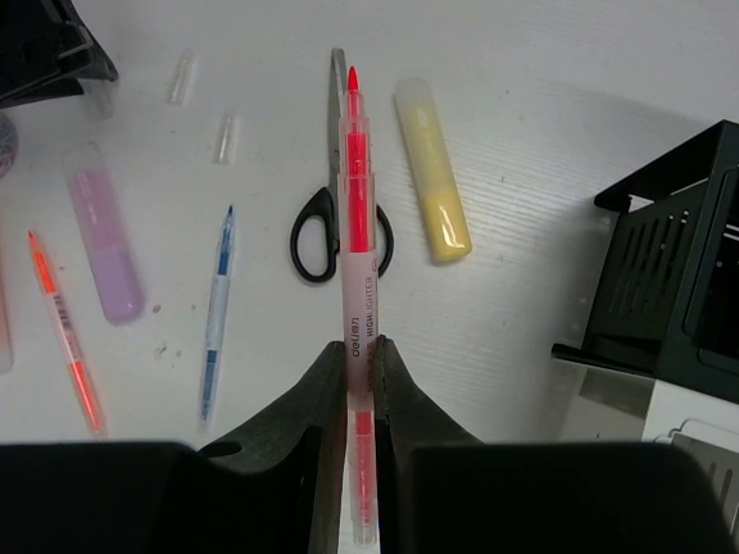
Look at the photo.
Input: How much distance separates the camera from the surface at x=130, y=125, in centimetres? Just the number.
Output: 34.2
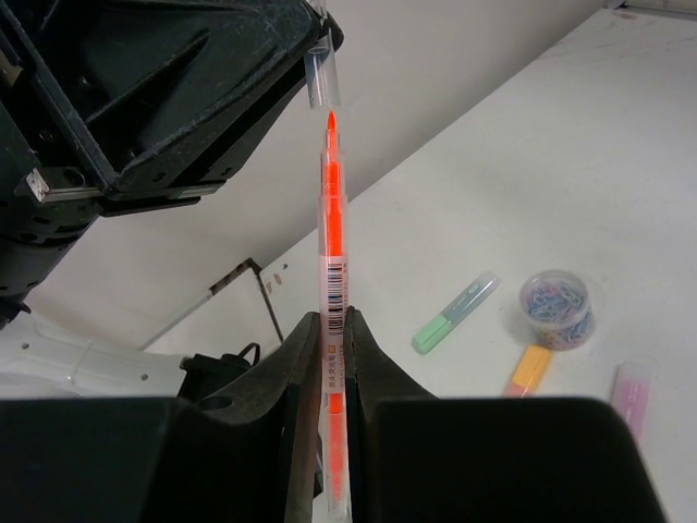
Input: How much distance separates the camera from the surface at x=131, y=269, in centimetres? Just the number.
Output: 68.2
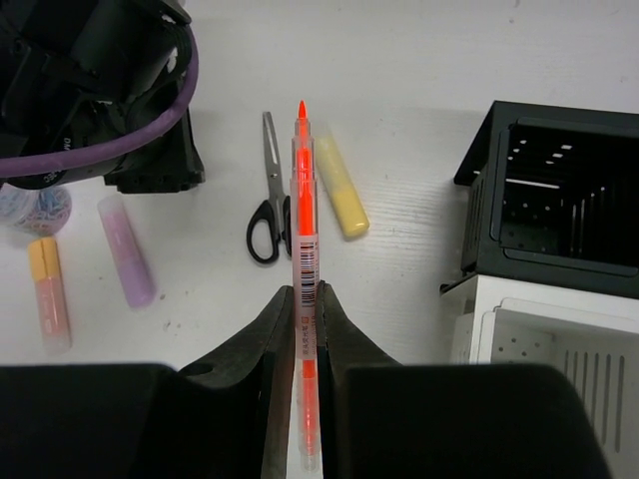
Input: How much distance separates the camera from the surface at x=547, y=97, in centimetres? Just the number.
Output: 36.8
